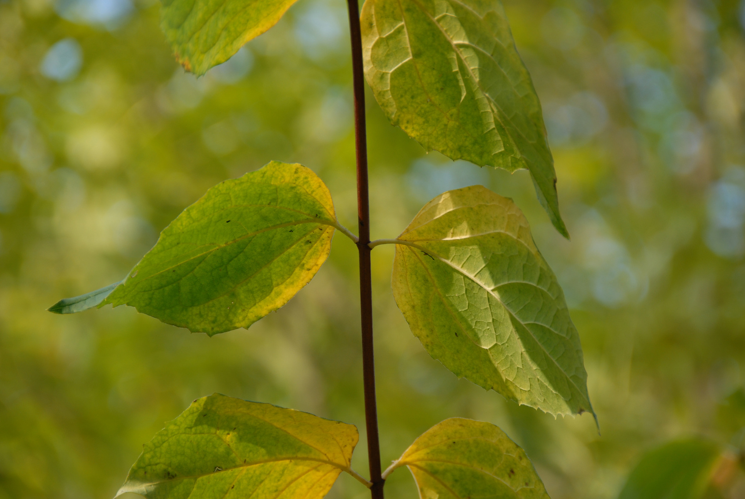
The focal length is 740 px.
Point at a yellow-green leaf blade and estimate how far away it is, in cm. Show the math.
Location: (488, 301)
Opposite edges: (424, 208), (569, 413)
Size in the image = sqrt((569 - 424)^2 + (413 - 208)^2) = 251 px
Real size: about 5.9 cm
Depth = focal length * real size / size in the image = 740 * 5.9 / 251 = 17.4 cm
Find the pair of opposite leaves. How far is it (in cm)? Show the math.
Location: (433, 277)
Opposite edges: (57, 303), (571, 322)
Size in the image = sqrt((571 - 57)^2 + (322 - 303)^2) = 514 px
Real size: about 11.9 cm
Depth = focal length * real size / size in the image = 740 * 11.9 / 514 = 17.1 cm
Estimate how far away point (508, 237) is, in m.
0.176
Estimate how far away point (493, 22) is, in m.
0.173
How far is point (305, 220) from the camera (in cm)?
17.4
